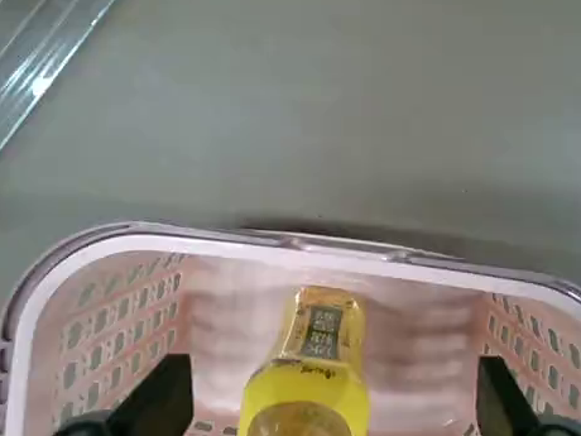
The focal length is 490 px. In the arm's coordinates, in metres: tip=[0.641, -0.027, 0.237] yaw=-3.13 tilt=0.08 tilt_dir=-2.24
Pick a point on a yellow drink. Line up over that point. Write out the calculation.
Yellow drink: at (307, 394)
Spot straight below the gripper: (343, 248)
Error right in the image ≈ -0.014 m
Error up in the image ≈ -0.040 m
Image right, in the arm's axes = (cos(yaw), sin(yaw)) = (cos(-3.13), sin(-3.13)) = (-1.000, -0.012)
Image up, in the arm's axes = (-sin(yaw), cos(yaw)) = (0.012, -1.000)
Move = error right × image right + error up × image up = -0.014 × (-1.000, -0.012) + (-0.040) × (0.012, -1.000) = (0.014, 0.040) m
Target = tip + move = (0.641, -0.027) + (0.014, 0.040) = (0.655, 0.013) m
Distance to move = √(0.014² + 0.040²) = 0.042 m
Lined up before the move (within 0.02 m)? 0.042 ≥ 0.02, so no
